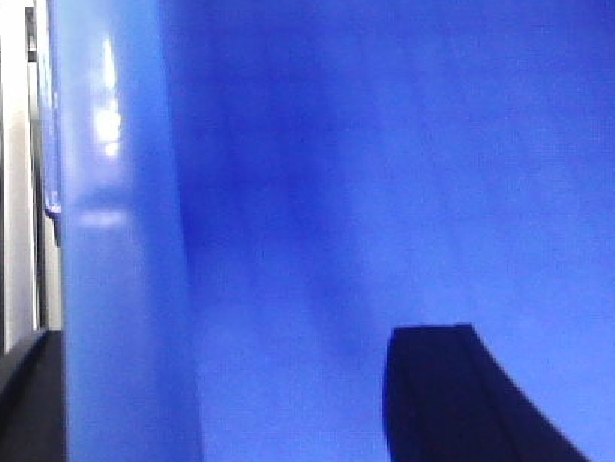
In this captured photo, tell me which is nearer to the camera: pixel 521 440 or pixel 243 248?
pixel 521 440

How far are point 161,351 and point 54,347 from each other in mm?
24

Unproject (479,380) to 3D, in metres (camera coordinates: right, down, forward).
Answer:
(0.022, 0.019, 0.101)

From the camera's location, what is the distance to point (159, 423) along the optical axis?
8.5cm

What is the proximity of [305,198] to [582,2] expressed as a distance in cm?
16.7

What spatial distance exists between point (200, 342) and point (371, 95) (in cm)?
12.2

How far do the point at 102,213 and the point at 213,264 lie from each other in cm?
17.3

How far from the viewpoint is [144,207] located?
0.102 metres

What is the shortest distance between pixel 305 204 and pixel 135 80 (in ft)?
0.580

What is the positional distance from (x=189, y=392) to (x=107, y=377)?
0.034 ft

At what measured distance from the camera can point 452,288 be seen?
0.934 ft

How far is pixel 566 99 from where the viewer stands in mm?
326

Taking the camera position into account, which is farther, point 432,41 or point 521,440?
point 432,41

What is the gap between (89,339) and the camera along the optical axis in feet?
0.294

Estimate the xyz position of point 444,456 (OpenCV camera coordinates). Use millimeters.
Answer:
(15, 25, 88)

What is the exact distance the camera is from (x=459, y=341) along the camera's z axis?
10.9cm

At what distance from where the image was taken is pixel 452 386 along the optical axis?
100 millimetres

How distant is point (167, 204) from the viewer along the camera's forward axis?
103mm

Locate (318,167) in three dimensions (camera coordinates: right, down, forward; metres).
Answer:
(0.004, -0.025, 0.288)

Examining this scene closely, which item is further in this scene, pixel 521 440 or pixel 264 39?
pixel 264 39

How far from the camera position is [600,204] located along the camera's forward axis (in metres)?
0.315
